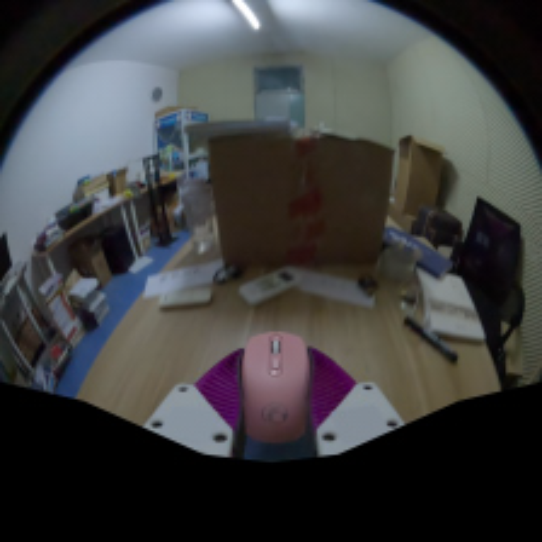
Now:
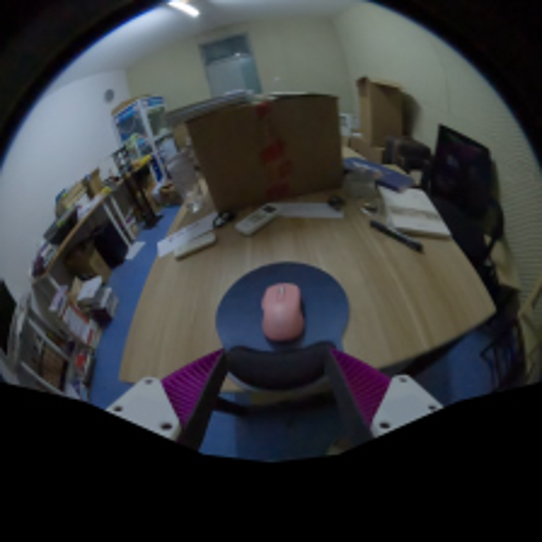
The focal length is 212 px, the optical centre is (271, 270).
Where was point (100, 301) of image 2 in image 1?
[90, 304]
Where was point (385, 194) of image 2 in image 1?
[424, 281]
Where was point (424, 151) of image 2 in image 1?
[456, 225]
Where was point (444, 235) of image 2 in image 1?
[478, 340]
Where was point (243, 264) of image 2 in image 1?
[235, 346]
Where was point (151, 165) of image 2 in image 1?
[179, 183]
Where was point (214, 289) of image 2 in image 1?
[190, 368]
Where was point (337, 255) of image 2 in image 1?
[359, 361]
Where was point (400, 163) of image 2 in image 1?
[430, 236]
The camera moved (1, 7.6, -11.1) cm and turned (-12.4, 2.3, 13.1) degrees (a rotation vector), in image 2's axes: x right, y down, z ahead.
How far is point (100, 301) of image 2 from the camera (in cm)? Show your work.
Same point in image 1: (90, 304)
Lens distortion: too large to triangulate
Depth by eye ≈ 128.3 cm
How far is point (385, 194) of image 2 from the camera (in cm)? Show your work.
Same point in image 1: (424, 281)
Lens distortion: too large to triangulate
Depth by eye ≈ 53.6 cm
